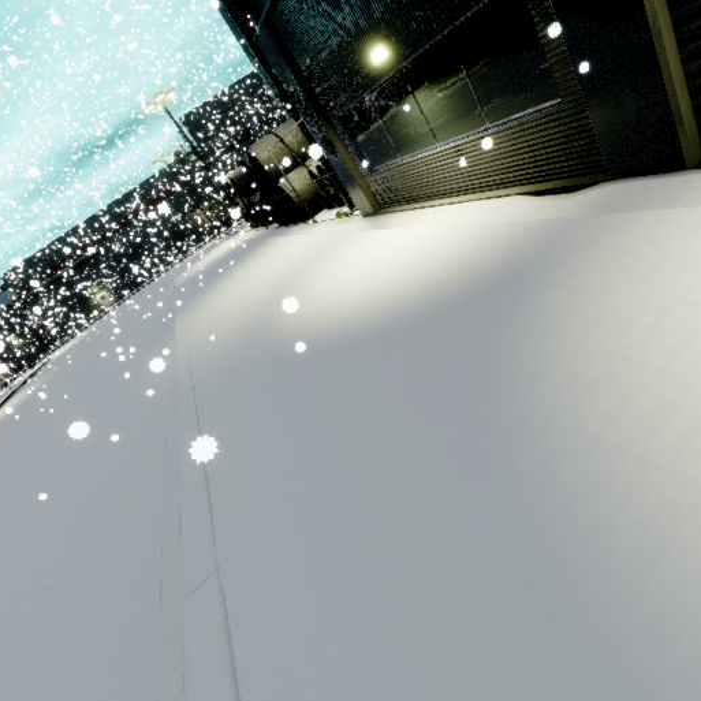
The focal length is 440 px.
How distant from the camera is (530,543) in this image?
90.3 inches

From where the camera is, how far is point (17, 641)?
5.08 meters

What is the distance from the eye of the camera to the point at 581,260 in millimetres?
4100

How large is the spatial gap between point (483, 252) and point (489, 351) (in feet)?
7.22

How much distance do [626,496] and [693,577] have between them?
1.50 feet

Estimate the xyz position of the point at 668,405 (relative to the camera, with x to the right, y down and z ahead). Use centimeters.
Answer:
(181, 31, 245)

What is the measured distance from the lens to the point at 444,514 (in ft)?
8.98

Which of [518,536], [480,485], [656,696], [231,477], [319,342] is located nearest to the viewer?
[656,696]

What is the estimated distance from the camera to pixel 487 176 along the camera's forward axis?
7.53m

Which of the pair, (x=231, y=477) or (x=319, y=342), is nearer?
(x=231, y=477)

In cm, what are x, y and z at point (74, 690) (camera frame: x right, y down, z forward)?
(-235, 289, 385)

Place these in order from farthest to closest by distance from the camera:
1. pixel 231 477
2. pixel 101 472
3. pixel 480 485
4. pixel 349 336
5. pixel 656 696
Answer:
pixel 101 472
pixel 349 336
pixel 231 477
pixel 480 485
pixel 656 696

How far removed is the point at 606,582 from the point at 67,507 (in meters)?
8.38

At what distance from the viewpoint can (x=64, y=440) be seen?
39.1 ft

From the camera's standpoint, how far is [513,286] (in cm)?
442

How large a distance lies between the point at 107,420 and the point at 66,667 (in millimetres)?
7783

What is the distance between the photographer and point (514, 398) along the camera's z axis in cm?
318

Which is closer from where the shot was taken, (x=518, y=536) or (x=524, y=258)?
(x=518, y=536)

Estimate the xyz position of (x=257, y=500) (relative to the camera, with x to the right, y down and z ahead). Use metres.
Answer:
(-0.84, 1.36, 4.02)

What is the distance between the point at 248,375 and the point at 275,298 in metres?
3.49

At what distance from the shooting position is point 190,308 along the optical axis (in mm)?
16531

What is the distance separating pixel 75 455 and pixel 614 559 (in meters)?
11.0

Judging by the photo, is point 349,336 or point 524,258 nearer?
point 524,258
